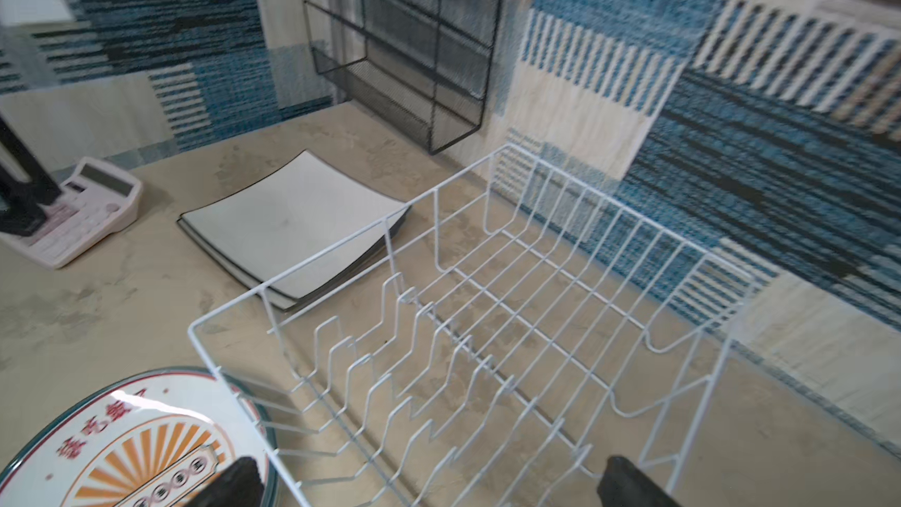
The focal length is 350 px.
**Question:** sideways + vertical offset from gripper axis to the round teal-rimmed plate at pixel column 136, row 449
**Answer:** 25.4 cm left, 17.2 cm down

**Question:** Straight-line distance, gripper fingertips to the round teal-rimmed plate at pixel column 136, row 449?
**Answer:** 34.3 cm

